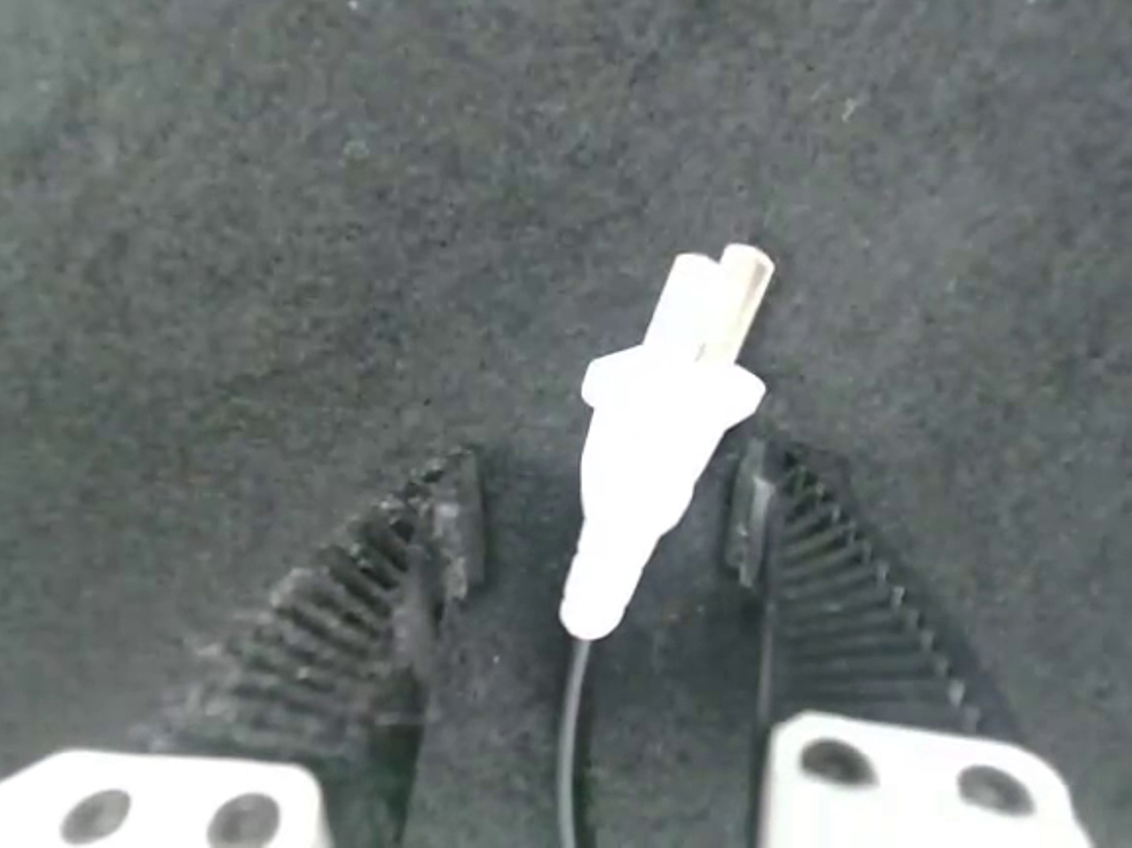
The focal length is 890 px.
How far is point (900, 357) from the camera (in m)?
0.12
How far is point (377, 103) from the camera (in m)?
0.11
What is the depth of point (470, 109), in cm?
10.8
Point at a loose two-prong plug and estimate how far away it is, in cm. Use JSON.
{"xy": [663, 419], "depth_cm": 10.7}
